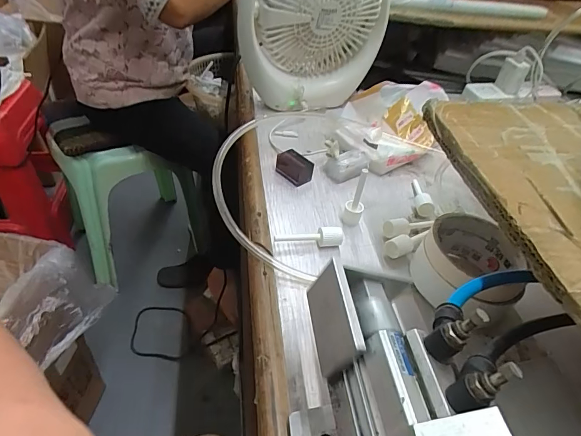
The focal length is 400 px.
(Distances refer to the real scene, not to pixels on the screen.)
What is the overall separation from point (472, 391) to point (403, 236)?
0.728 feet

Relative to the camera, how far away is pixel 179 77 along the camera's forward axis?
91.7 centimetres

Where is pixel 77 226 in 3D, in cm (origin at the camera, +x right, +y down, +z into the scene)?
(-70.4, 2.7, 130.2)

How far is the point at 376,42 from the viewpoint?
1.819 ft

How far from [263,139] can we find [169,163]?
509mm

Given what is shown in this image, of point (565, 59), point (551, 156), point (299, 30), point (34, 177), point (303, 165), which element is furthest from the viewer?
point (34, 177)

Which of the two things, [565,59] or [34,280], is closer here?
[34,280]

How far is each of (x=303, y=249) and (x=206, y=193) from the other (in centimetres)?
82.3

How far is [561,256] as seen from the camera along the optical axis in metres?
0.200

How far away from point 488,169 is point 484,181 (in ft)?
0.043

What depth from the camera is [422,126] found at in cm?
50.3

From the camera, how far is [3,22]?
1272 millimetres

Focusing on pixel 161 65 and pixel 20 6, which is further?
pixel 20 6

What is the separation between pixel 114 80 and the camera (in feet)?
2.722

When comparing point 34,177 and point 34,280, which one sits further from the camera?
point 34,177

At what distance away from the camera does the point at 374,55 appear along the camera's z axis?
0.564 m

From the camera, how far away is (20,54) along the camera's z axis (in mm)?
1270

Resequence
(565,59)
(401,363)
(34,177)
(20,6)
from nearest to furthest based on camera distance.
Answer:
(401,363) < (565,59) < (34,177) < (20,6)

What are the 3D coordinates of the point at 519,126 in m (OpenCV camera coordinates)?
(0.176, -0.070, 0.306)

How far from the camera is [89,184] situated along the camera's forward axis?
38.33 inches

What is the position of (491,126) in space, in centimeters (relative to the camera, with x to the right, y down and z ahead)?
(15.3, -7.0, 30.4)

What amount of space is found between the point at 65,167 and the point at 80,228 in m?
0.421

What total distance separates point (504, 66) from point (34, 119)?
1.147 m
